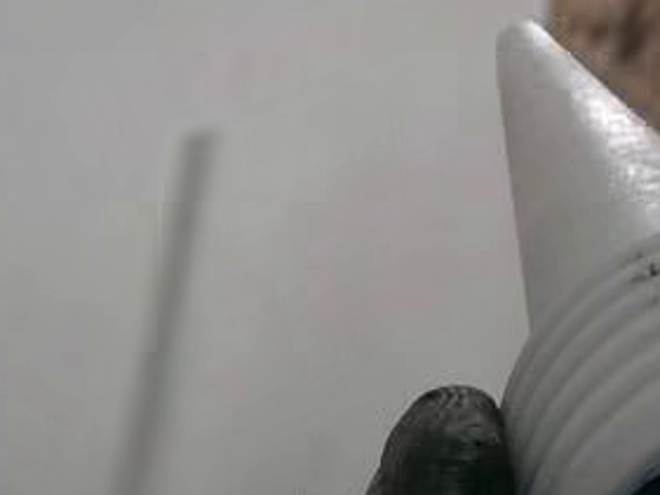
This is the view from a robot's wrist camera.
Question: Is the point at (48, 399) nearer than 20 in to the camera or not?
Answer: No.

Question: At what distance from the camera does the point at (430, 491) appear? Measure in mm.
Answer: That's 66 mm.

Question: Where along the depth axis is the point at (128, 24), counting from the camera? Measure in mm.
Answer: Roughly 820 mm from the viewpoint.

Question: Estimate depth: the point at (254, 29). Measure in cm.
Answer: It's about 86.9 cm away.

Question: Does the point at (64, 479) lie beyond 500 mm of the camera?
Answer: Yes.

